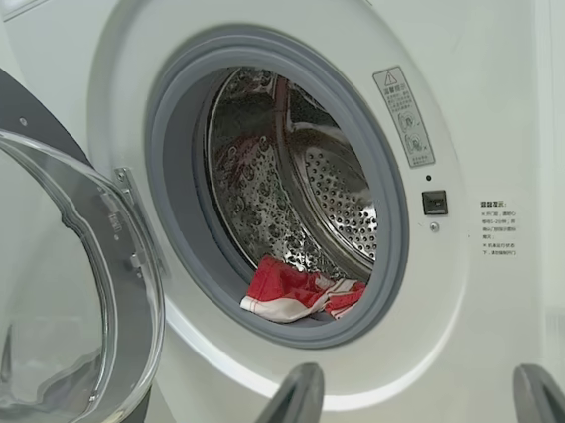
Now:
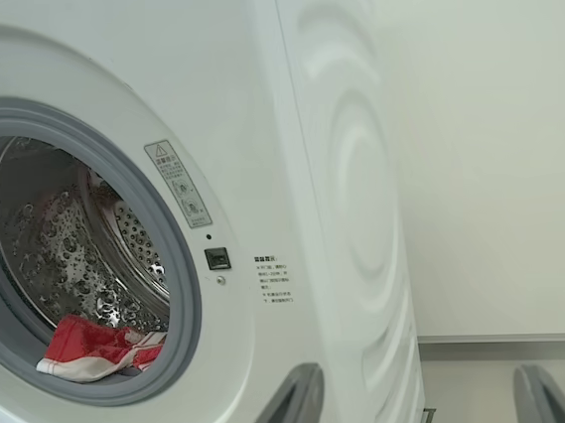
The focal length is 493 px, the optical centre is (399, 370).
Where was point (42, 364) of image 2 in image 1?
[245, 302]
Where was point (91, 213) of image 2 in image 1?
[284, 159]
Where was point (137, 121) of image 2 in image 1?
[372, 45]
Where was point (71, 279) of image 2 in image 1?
[265, 223]
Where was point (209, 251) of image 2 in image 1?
[426, 194]
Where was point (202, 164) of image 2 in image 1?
[439, 92]
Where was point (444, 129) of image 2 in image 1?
out of view
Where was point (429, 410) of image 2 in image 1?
out of view
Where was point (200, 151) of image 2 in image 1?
[439, 77]
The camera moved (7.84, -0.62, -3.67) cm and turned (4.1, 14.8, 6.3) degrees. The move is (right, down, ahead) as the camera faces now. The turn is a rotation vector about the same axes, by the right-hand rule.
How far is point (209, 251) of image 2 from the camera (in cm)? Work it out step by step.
Match in image 1: (426, 194)
Lens distortion: small
With the camera's turn undone = (426, 194) rotated by (-4.1, -14.8, -6.3) degrees = (280, 234)
Shift in x = 280 - 209 = 71 px
Pixels from centre = 280 - 399 = -119 px
Depth = (focal length × move right - pixels from centre × move ahead) / shift = (493 × 7.84 - (-119) × (-3.67)) / 71 = (3865.12 - 436.73) / 71 = 3428.39 / 71 = 48.3 cm
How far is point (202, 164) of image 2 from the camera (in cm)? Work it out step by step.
Match in image 1: (439, 92)
Lens distortion: small
With the camera's turn undone = (439, 92) rotated by (-4.1, -14.8, -6.3) degrees = (283, 136)
Shift in x = 283 - 202 = 81 px
Pixels from centre = 283 - 399 = -116 px
Depth = (focal length × move right - pixels from centre × move ahead) / shift = (493 × 7.84 - (-116) × (-3.67)) / 81 = (3865.12 - 425.72) / 81 = 3439.4 / 81 = 42.5 cm
